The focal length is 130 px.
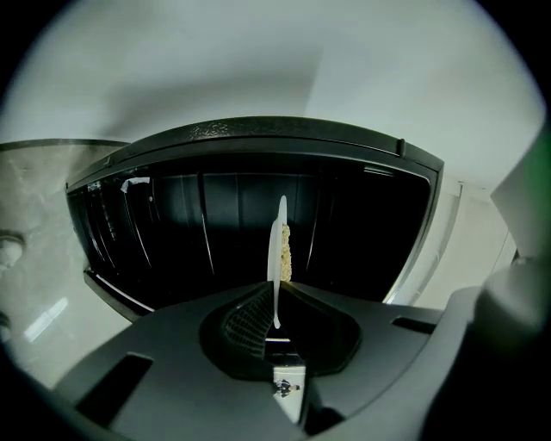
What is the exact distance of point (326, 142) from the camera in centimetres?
10.6

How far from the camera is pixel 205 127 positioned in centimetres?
10.8

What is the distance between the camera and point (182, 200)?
447 mm

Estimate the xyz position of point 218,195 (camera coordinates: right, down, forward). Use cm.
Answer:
(-20.6, -8.6, 43.8)

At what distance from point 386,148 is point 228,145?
0.539ft

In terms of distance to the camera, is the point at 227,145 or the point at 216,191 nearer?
the point at 227,145

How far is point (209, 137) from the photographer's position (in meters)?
0.11

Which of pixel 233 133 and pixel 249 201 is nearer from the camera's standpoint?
pixel 233 133

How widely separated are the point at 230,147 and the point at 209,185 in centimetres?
36.7

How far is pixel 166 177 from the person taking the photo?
0.42 meters

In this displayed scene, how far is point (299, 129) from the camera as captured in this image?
0.10 metres

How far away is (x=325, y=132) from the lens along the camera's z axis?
104 millimetres

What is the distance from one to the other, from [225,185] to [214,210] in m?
0.10

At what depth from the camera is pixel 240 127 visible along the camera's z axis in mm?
107

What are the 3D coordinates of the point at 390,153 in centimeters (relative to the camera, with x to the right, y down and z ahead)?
(12.2, -7.1, 10.3)

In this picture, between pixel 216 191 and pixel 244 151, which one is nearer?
pixel 244 151

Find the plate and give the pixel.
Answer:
(278, 249)

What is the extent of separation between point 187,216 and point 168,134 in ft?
1.43
